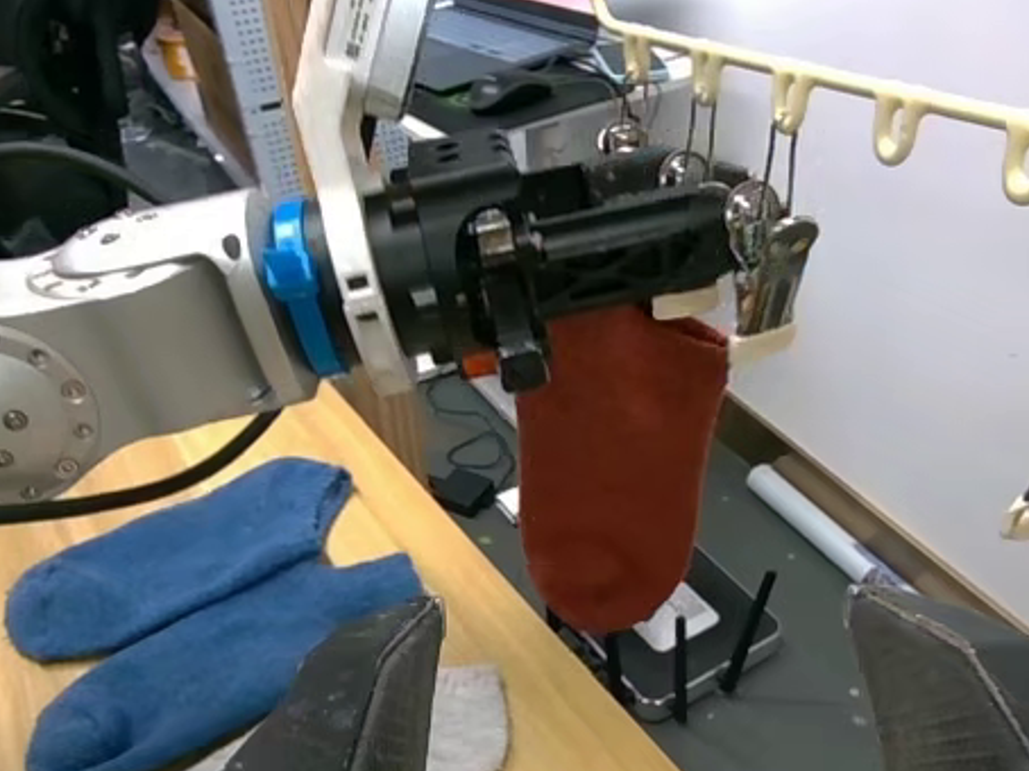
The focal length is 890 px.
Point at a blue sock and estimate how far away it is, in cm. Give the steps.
Pixel: (186, 556)
Opposite edges: (10, 634), (350, 488)
Apparent size = √((350 − 10)² + (634 − 488)²) = 370 px
Real size ≈ 20.0 cm
Depth = focal length × real size / apparent size = 890 × 20.0 / 370 = 48.1 cm
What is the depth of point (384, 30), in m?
0.23
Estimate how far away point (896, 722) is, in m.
0.09
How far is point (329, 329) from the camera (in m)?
0.26
